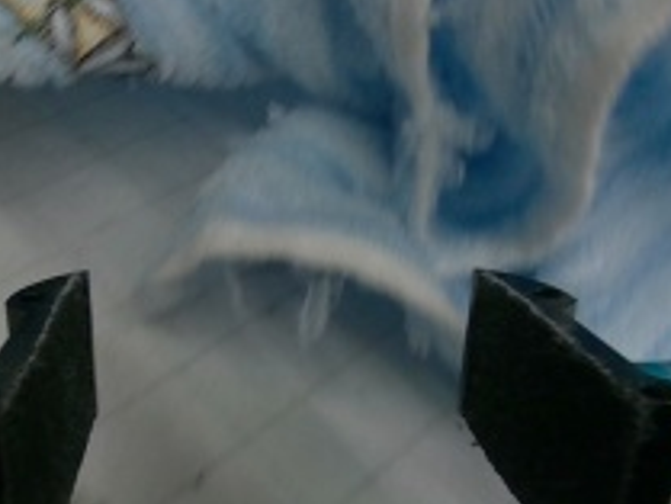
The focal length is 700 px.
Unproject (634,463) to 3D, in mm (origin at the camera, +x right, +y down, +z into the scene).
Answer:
(28, 21, 72)

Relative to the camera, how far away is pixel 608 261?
0.16 metres

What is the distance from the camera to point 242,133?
0.579 ft

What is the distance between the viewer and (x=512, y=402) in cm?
9.2

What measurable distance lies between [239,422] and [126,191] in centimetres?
6.2

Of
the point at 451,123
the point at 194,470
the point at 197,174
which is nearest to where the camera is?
the point at 194,470

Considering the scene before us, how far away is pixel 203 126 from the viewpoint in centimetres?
17.5

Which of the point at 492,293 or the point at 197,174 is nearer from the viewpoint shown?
the point at 492,293

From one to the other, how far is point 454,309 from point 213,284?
0.157 feet

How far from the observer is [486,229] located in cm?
14.5

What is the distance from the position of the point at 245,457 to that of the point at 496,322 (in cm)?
5.1

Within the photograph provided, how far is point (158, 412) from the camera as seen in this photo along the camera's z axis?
0.12 metres

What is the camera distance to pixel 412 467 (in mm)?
127

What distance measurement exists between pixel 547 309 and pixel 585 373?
0.47 inches

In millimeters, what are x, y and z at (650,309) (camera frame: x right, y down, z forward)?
(63, 12, 156)

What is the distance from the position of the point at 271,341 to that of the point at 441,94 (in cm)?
5.7

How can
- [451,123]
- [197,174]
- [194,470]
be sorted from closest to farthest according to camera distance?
[194,470], [451,123], [197,174]

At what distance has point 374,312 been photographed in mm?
149

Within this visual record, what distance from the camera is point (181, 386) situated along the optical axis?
0.13m

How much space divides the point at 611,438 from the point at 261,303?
0.08m

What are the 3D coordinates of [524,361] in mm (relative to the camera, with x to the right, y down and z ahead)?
(22, 13, 89)

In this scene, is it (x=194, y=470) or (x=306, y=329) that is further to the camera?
(x=306, y=329)
